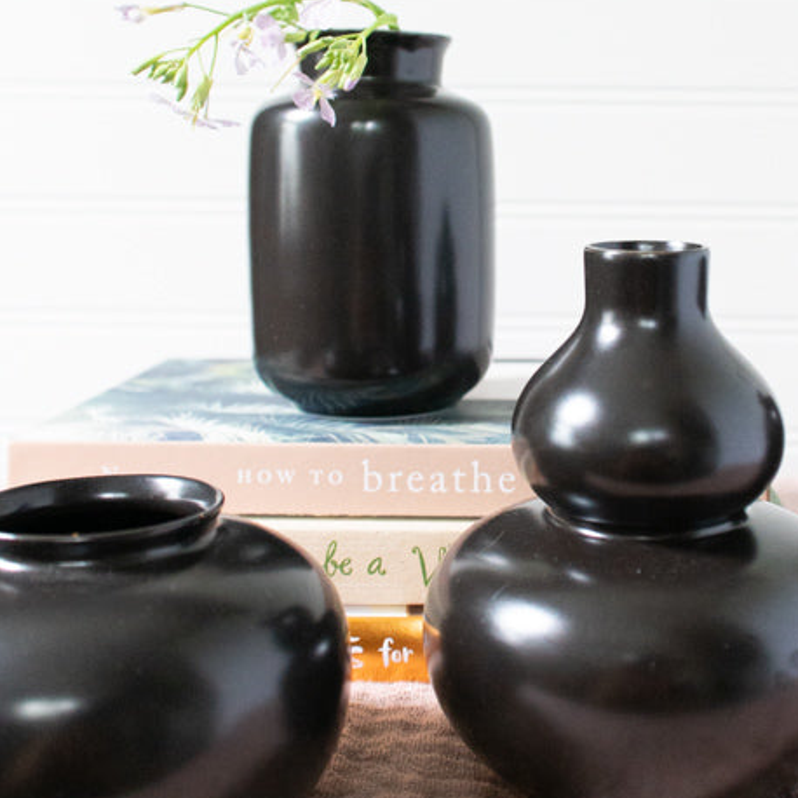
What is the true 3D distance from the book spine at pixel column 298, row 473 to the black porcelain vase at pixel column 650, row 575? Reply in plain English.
About 13.6 centimetres.
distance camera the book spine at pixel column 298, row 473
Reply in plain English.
The book spine at pixel column 298, row 473 sits about 54.7 centimetres away.
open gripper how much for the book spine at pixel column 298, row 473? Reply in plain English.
It's about 2.0 centimetres across.
